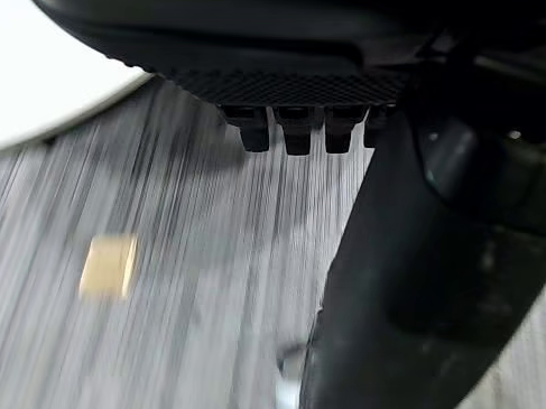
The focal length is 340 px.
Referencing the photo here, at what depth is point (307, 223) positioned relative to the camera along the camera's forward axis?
662 millimetres

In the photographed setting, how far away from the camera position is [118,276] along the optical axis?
2.464 ft

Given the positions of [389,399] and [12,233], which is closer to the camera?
[389,399]

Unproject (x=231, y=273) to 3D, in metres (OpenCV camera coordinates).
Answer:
(-0.076, 0.133, 0.675)

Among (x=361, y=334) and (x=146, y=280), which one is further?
(x=146, y=280)

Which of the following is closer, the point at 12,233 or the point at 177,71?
the point at 177,71

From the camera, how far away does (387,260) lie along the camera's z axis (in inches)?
2.17

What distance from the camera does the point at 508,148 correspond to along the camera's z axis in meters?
0.036

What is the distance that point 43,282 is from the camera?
31.59 inches

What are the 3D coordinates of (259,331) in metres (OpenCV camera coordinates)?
(-0.020, 0.224, 0.620)

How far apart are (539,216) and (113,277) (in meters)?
0.813

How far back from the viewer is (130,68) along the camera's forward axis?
38.7cm

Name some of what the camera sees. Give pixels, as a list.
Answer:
- small tan square (110, 267)

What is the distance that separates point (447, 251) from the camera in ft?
0.148

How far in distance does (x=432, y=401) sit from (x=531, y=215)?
0.046m

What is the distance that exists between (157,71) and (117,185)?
0.845 m

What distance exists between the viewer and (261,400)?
58.0cm

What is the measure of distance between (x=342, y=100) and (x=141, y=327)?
2.354 feet
